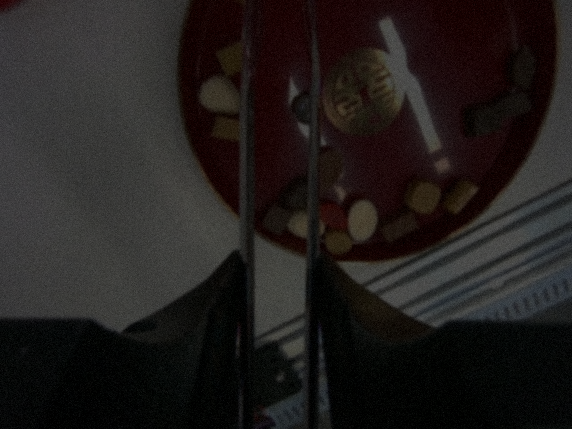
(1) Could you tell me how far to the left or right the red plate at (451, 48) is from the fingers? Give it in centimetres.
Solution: right 14.2 centimetres
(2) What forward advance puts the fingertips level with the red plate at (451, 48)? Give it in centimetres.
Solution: 20.9 centimetres
